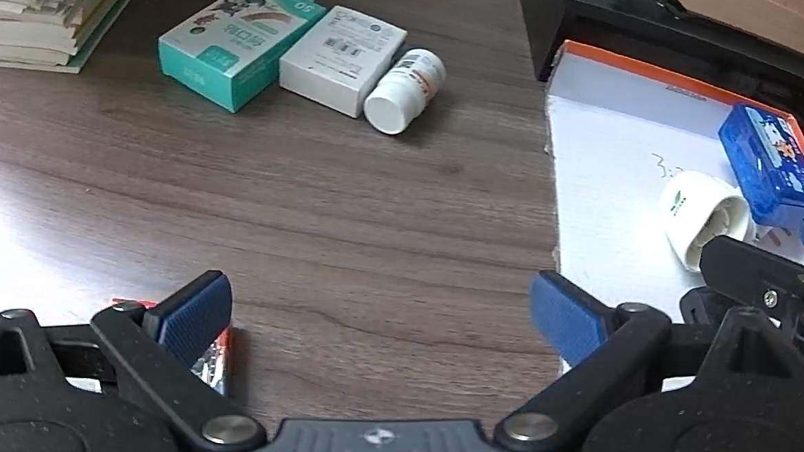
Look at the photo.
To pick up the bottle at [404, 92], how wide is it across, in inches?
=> 1.3 in.
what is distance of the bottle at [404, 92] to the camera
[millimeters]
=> 310 mm.
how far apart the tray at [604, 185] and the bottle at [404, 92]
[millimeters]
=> 147 mm.
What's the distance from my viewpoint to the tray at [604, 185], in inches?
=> 12.5 in.
